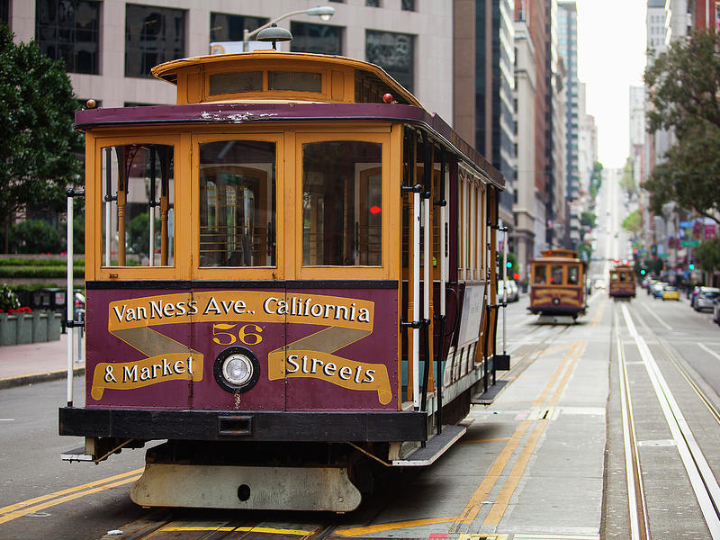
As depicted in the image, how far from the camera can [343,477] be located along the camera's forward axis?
24.8 feet

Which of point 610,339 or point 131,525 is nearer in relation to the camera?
point 131,525

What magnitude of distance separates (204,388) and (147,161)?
6.10 feet

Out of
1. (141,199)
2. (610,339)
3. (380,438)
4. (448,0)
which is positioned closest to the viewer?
(380,438)

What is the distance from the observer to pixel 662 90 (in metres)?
44.1

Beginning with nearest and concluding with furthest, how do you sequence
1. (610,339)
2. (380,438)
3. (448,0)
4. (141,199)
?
(380,438) → (141,199) → (610,339) → (448,0)

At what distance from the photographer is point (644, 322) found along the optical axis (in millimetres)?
47406

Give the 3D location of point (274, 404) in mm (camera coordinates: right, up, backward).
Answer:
(-622, -973, -7351)

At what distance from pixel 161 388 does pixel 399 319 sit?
6.01 ft

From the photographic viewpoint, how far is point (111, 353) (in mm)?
7583

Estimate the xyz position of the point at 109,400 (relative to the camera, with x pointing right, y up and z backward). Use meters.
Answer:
(-1.88, -0.97, -7.63)

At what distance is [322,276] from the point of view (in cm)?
734

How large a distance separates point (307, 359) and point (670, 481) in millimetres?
4538

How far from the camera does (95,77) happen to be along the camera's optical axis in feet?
169

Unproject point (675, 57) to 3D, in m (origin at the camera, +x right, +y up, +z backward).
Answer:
(13.47, 9.09, -43.09)

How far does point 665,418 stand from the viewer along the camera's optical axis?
47.1 feet

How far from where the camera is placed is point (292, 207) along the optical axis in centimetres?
741

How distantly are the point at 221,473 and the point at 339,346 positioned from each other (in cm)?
139

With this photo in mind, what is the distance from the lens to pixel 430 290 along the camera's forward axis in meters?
7.98

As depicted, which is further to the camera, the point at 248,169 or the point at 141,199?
the point at 141,199

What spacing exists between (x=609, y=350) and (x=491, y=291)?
54.8 ft

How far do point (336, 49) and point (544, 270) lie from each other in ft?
73.4

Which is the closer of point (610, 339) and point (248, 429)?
point (248, 429)
